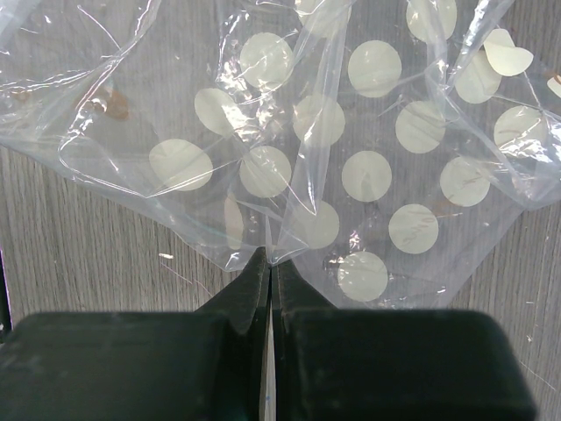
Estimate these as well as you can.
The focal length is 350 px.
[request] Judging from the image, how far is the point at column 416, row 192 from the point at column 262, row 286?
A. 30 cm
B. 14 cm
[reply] B.
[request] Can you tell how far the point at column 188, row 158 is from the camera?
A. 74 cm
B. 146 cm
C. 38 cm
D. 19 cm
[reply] D.
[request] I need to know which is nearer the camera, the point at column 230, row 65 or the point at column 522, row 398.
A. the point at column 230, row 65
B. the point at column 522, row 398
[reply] B.
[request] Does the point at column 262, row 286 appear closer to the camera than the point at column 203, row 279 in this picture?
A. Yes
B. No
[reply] A.
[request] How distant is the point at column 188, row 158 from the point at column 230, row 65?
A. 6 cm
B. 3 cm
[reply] A.
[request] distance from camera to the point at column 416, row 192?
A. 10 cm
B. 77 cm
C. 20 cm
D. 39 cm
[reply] C.
